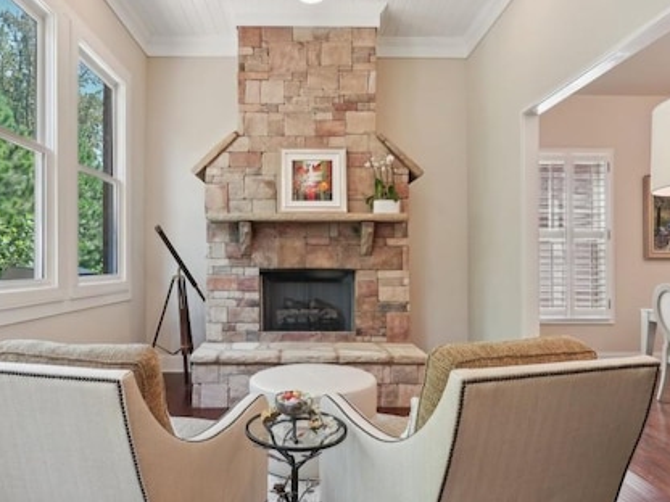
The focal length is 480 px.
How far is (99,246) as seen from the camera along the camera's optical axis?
12.7 feet

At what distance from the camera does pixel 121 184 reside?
4.16m

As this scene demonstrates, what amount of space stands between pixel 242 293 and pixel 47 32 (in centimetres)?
237

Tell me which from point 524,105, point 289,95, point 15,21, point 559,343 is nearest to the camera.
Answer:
point 559,343

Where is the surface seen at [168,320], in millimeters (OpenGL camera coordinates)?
(-1668, -701, -4636)

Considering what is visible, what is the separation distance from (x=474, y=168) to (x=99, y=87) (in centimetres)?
344

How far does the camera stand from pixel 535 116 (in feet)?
12.1

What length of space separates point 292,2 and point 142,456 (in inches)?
158

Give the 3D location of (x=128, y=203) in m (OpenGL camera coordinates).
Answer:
(-1.88, 0.43, -4.23)

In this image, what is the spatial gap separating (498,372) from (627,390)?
0.35 m

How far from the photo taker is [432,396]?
128 centimetres

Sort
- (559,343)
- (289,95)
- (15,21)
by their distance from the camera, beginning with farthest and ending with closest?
(289,95)
(15,21)
(559,343)

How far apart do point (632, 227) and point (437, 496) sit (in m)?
5.27

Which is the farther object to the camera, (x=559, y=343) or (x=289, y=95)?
(x=289, y=95)

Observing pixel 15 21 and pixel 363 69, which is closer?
pixel 15 21

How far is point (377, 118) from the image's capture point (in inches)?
192

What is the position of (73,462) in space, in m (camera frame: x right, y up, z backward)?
(-0.62, -0.50, -1.08)

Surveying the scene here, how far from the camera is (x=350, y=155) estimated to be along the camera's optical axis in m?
4.33

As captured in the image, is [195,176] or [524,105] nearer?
[524,105]

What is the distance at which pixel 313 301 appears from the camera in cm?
440

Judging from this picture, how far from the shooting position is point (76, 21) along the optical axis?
10.5 feet

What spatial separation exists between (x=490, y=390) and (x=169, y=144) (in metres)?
4.38

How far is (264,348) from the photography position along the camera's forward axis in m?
3.89
